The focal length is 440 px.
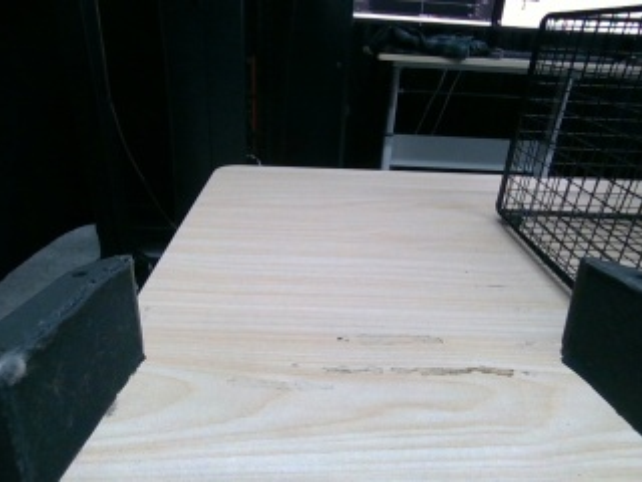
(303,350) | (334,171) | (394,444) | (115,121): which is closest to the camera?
(394,444)

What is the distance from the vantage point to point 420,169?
2.13m

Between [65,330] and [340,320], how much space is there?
19.8 centimetres

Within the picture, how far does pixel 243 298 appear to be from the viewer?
0.879 feet

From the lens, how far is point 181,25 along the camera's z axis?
136.8cm

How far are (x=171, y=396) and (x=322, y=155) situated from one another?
5.332 feet

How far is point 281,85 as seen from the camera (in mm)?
1741

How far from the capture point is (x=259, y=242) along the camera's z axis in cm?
33.9

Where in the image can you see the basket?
(590, 151)

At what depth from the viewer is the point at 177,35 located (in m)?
1.38

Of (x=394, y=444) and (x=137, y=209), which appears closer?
(x=394, y=444)

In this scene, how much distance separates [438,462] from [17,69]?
1472 millimetres

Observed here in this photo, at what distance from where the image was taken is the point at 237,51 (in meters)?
1.43

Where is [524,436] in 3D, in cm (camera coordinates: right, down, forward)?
(8.7, 8.3, 18.5)

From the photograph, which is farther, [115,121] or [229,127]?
[229,127]

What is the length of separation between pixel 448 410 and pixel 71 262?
1.60m

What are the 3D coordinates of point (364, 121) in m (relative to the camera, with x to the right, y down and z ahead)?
(0.204, -0.566, 2.068)

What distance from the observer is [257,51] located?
1.73m
